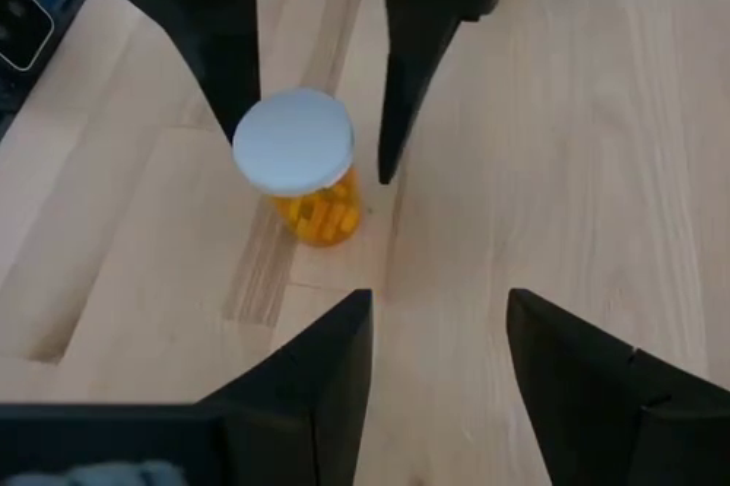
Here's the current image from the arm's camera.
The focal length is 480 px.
To land the fingertips on the white cap @ 292,140, translate the gripper 4.8 cm left, 2.4 cm up and 7.9 cm forward.
